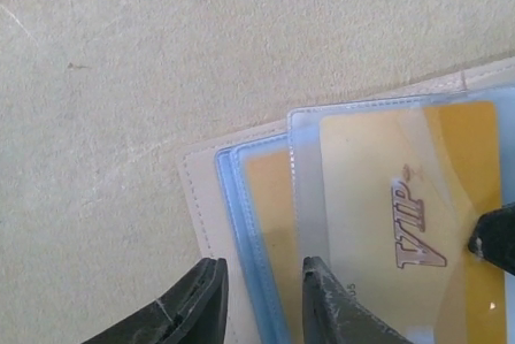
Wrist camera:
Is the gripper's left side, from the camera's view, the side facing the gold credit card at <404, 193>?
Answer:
no
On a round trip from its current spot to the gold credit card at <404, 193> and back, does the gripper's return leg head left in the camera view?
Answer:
yes
